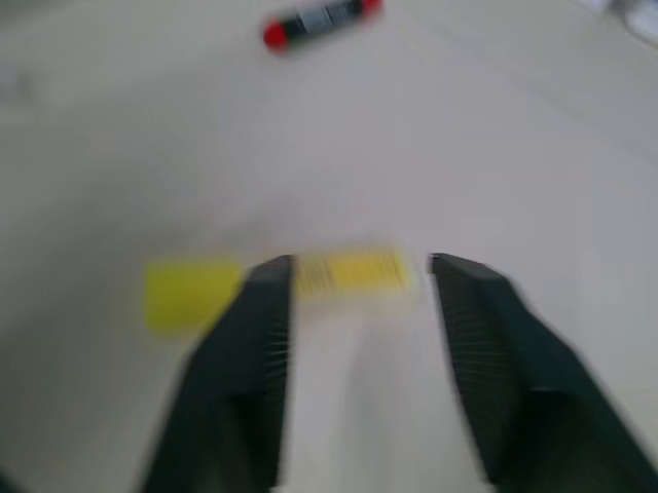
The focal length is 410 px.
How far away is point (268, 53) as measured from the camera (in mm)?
266

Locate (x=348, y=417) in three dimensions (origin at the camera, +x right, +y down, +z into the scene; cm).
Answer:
(0.8, 5.7, 13.3)

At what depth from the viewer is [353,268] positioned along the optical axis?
0.169 meters

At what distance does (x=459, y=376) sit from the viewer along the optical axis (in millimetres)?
79

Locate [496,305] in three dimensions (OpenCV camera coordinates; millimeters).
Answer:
(30, 10, 70)

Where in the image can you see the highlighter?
[196,292]

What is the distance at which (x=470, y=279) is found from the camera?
78mm

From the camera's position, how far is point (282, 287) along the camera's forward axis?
7.8 cm

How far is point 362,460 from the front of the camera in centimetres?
12.7

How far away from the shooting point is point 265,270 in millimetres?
86

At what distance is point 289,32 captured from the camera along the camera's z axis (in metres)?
0.255
